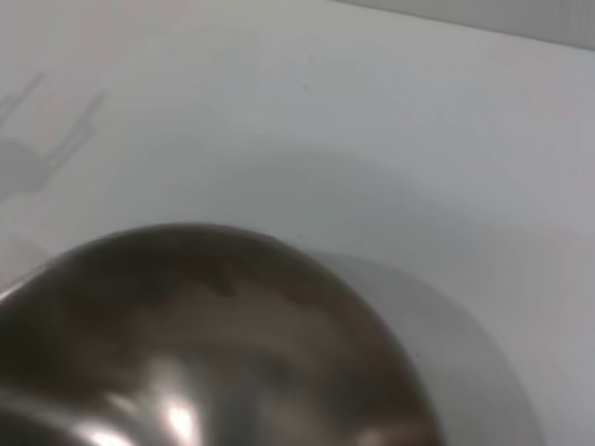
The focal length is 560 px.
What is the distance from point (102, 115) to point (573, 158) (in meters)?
0.301

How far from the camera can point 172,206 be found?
351 millimetres

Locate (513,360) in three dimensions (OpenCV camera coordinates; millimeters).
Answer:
(99, 64, 267)

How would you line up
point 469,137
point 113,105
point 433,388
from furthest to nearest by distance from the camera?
point 113,105 → point 469,137 → point 433,388

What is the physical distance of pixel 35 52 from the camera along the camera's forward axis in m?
0.437

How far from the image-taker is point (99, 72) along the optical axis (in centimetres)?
41.3

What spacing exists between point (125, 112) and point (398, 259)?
0.715 feet

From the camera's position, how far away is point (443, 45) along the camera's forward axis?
361 mm

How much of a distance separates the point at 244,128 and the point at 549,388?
0.230 meters

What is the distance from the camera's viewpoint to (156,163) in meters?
0.368

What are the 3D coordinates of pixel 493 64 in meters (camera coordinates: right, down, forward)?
(0.115, -0.098, 0.346)

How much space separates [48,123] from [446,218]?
0.925ft

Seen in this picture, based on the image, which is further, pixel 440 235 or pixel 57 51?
pixel 57 51

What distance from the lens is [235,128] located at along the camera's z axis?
366 mm

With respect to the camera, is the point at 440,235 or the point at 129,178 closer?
the point at 440,235

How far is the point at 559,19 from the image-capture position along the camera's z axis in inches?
13.47

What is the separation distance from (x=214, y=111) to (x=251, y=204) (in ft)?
0.259

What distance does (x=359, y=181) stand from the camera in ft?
1.080

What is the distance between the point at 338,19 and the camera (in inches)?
15.26

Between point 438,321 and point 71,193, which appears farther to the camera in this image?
point 71,193

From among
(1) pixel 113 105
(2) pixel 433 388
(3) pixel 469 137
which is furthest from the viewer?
(1) pixel 113 105

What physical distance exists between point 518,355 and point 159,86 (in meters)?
0.286

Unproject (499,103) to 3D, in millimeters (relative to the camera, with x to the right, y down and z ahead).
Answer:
(115, -71, 333)
